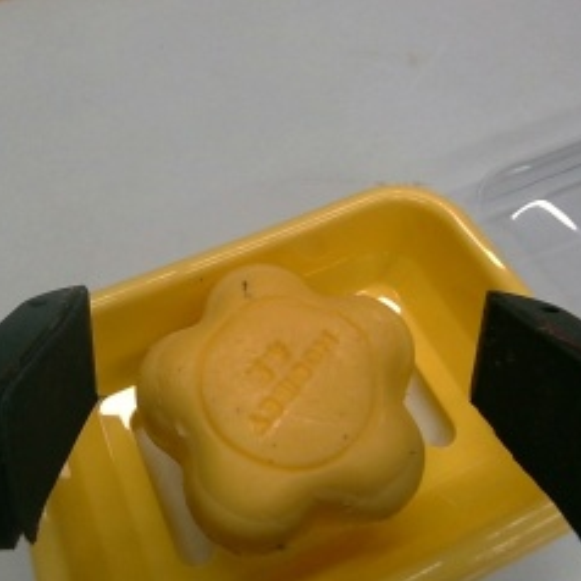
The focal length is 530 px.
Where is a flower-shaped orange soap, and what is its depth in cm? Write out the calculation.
Pixel: (272, 384)
Edge pixels: (152, 439), (410, 364)
Span in the image = √((410 − 152)² + (439 − 364)²) = 269 px
Actual span ≈ 5.9 cm
Depth = focal length × actual span / span in the image = 530 × 5.9 / 269 = 11.6 cm
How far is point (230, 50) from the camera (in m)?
0.235
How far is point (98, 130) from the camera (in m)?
0.213
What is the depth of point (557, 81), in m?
0.219
